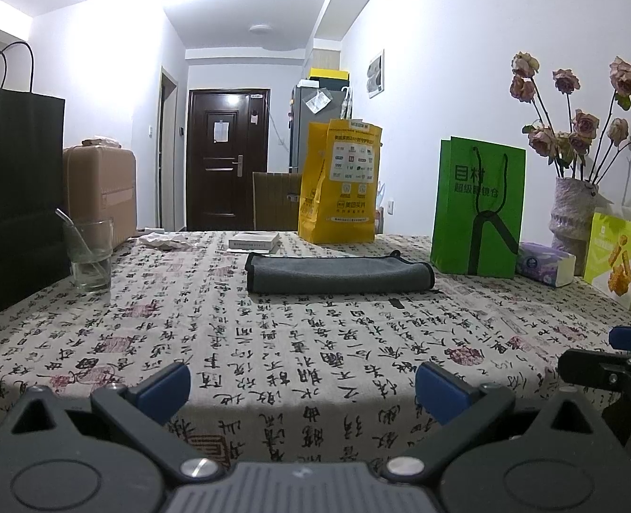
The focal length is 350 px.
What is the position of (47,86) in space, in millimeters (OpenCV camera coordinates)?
(-2011, -1343, 1868)

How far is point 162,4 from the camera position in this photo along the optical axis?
2.714 meters

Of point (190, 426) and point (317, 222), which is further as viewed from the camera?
point (317, 222)

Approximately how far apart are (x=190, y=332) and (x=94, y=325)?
127mm

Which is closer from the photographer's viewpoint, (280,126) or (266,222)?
(266,222)

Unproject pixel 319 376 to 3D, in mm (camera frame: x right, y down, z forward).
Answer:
(4, 105, 298)

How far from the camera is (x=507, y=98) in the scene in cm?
108.4

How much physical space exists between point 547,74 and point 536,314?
0.886 m

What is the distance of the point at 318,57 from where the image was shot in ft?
12.120

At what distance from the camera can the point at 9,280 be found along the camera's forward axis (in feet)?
1.212

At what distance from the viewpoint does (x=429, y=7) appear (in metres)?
1.532

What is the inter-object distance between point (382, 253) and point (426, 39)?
1.565 meters

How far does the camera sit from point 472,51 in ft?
4.076

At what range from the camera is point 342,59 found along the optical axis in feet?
11.706

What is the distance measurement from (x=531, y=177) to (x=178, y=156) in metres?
4.396

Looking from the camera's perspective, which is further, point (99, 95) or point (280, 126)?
point (280, 126)

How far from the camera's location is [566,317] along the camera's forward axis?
1.489 feet
